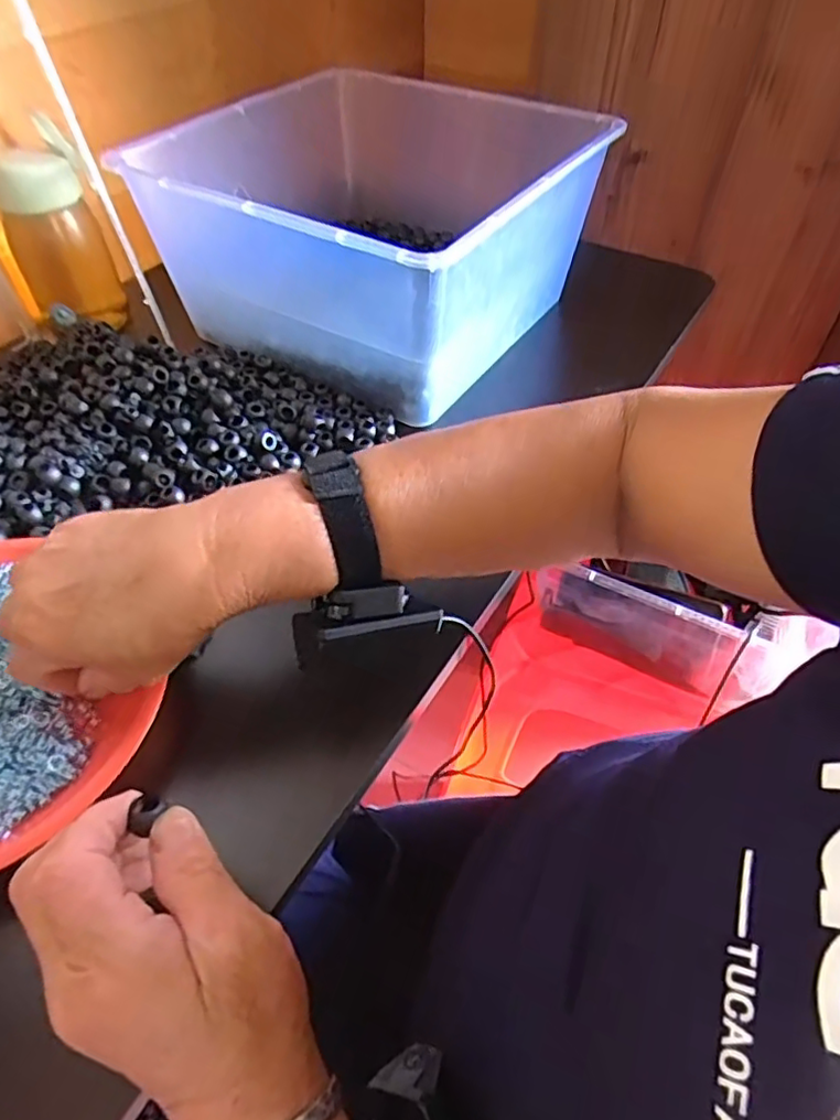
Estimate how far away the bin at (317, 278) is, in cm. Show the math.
Edge pixels: (105, 163), (605, 163)
True size ~ 43.2 cm
Size in pixels = 605 - 105 = 500 px
Focal length ~ 650 px
Depth = focal length * true size / size in pixels = 650 * 43.2 / 500 = 56.2 cm
